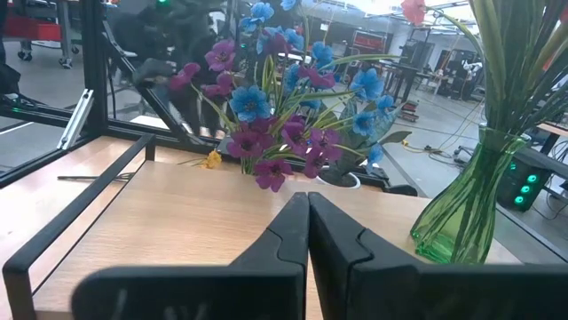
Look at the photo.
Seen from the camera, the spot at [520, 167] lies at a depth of 2505 millimeters.
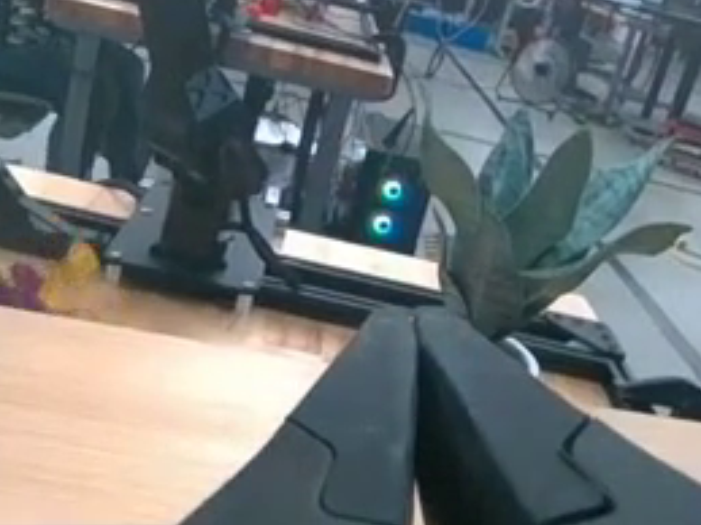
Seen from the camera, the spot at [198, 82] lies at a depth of 657 millimeters.
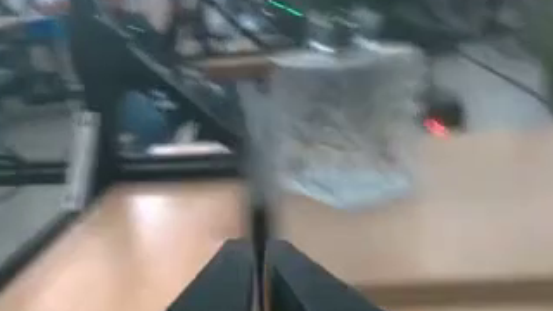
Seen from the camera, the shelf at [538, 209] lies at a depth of 263 millimeters.
